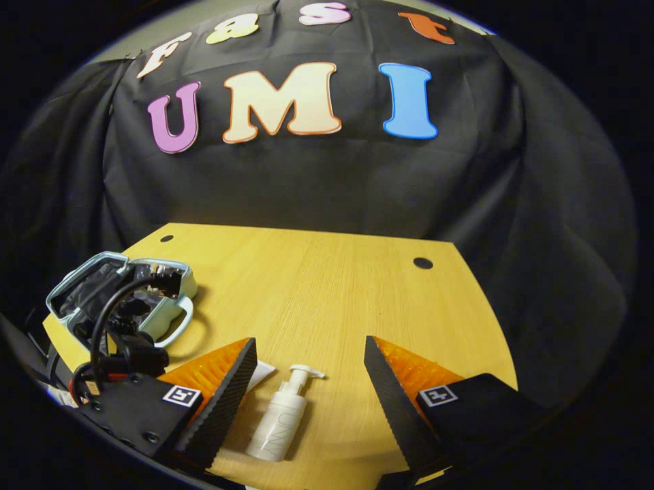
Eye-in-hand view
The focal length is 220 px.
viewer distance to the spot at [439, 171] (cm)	59.3
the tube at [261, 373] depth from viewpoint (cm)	25.4
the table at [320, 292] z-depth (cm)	44.8
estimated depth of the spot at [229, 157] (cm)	63.8
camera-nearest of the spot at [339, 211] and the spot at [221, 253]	spot at [221, 253]
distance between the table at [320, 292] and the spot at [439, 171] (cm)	54.8
